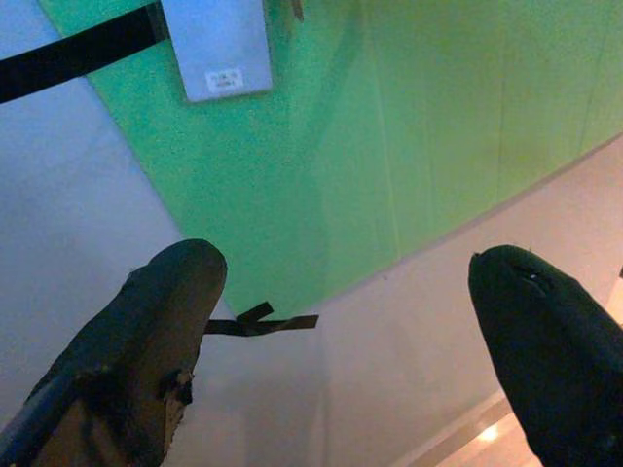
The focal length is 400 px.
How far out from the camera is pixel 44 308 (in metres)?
0.253

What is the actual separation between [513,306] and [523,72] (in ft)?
1.044

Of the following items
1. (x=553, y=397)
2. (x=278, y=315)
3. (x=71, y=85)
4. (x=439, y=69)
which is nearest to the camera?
(x=553, y=397)

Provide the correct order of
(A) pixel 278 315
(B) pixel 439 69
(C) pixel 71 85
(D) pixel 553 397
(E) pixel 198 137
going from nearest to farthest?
(D) pixel 553 397 < (C) pixel 71 85 < (E) pixel 198 137 < (B) pixel 439 69 < (A) pixel 278 315

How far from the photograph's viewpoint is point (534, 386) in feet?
0.240

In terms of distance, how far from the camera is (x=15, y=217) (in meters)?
0.217

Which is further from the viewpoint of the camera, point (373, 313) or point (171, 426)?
point (373, 313)

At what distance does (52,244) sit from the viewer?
233 mm

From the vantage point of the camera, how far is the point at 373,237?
356 mm

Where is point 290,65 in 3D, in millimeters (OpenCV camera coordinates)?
(-15, -100, 237)

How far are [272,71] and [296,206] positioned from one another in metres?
0.101

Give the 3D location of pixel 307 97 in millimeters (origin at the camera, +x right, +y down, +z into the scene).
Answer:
(-5, -87, 254)

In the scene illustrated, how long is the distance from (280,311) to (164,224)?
140mm

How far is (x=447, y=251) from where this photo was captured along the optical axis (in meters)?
0.418

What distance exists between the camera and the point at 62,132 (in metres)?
0.206

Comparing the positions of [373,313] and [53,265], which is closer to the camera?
[53,265]

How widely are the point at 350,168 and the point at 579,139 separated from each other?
0.922ft

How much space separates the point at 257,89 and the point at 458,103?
0.556 feet

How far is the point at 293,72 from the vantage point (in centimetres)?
24.1

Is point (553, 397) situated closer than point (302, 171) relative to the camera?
Yes

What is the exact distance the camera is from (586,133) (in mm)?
416

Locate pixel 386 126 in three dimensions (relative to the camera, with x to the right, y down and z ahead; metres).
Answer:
(0.054, -0.079, 0.295)

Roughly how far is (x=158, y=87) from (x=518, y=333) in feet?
0.682
